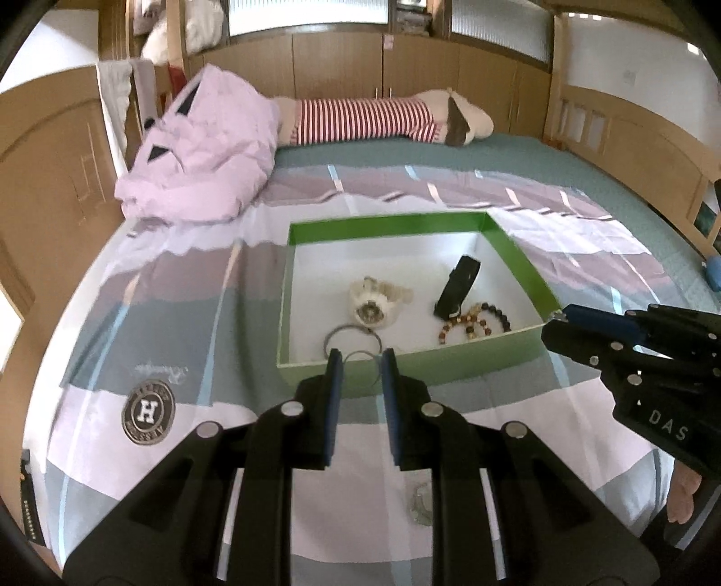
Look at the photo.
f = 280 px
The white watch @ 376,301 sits 0.284 meters from the camera.
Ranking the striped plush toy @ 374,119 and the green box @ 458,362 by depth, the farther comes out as the striped plush toy.
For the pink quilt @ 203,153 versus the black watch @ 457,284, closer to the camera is the black watch.
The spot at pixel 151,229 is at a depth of 0.493 meters.
